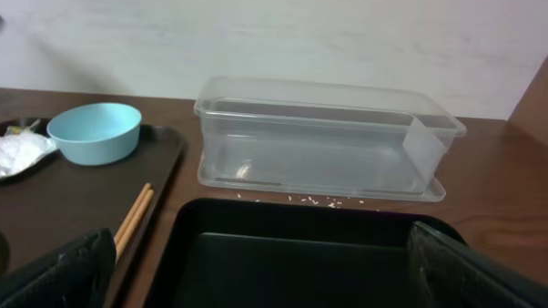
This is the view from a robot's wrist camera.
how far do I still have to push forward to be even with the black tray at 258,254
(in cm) 14.9 cm
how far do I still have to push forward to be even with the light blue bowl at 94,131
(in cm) 33.2 cm
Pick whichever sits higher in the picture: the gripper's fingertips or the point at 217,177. The point at 217,177
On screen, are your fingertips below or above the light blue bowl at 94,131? Below
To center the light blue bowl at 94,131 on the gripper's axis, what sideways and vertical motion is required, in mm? Left by 241 mm and down by 96 mm
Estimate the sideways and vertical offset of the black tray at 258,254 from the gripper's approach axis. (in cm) Right by 0.3 cm and down by 15.1 cm
